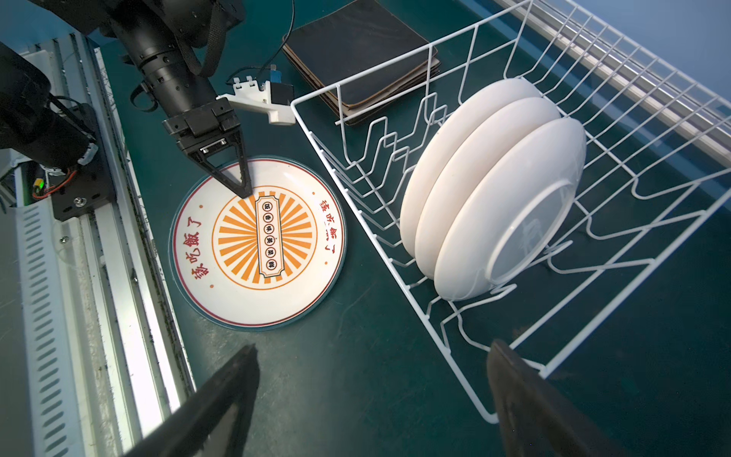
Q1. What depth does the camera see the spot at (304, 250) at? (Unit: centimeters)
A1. about 33.7 cm

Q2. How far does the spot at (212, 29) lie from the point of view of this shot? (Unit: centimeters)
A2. about 24.6 cm

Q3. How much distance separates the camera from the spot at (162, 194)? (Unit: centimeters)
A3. about 37.8 cm

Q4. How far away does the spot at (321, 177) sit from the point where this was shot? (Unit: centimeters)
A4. about 36.2 cm

